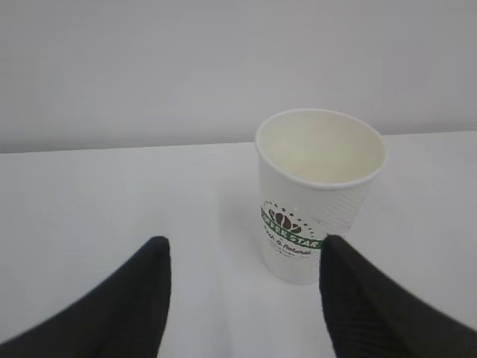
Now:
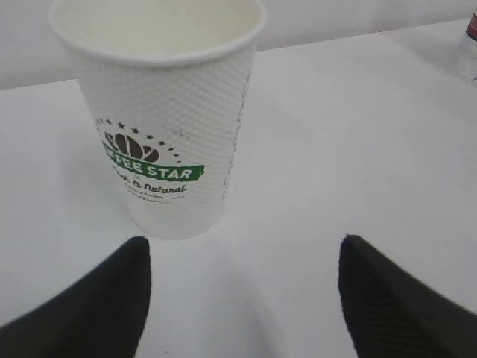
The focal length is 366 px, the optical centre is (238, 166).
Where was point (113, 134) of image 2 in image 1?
[275, 212]
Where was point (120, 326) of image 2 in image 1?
on the gripper
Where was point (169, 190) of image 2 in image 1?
[300, 252]
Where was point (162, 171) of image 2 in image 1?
[300, 239]
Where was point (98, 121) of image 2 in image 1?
[268, 202]
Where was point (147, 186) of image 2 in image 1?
[286, 245]
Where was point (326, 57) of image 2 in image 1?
[437, 150]
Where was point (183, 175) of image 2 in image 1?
[312, 244]
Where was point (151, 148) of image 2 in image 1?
[297, 226]
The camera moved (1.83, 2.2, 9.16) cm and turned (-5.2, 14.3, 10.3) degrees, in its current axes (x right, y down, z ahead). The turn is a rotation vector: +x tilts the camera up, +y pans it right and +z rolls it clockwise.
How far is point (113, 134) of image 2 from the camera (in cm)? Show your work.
Match in image 1: (275, 212)
Lens distortion: small
Corrected for the turn = (275, 212) rotated by (5.2, -14.3, -10.3) degrees = (188, 180)
Shift in x = 188 - 113 = 75 px
Pixels from centre = 188 - 238 = -50 px
Depth = (focal length * move right - pixels from centre * move ahead) / shift = (366 * 1.83 - (-50) * 9.16) / 75 = (669.78 - (-458)) / 75 = 1127.78 / 75 = 15.0 cm
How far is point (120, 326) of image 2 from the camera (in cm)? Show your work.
Match in image 1: it moves with the camera, so can't triangulate
Estimated depth: about 9.4 cm
